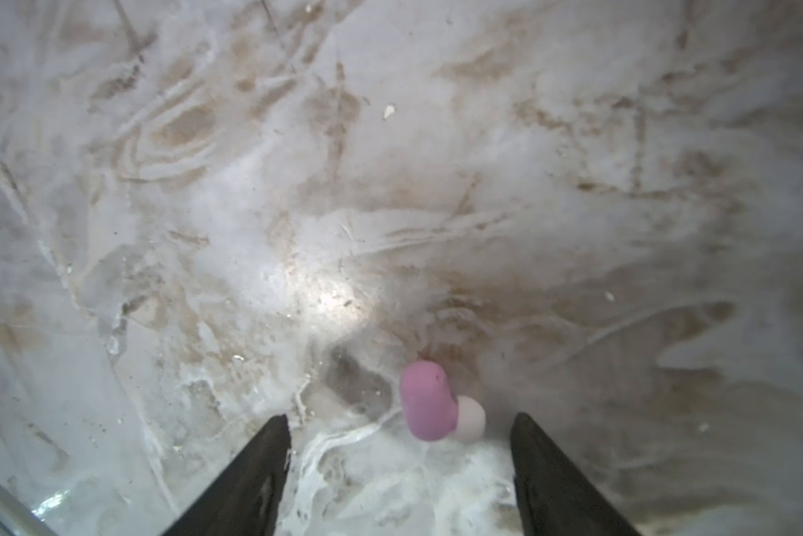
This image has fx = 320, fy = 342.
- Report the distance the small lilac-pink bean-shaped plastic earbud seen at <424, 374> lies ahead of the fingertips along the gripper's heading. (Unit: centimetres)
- 0.8 cm
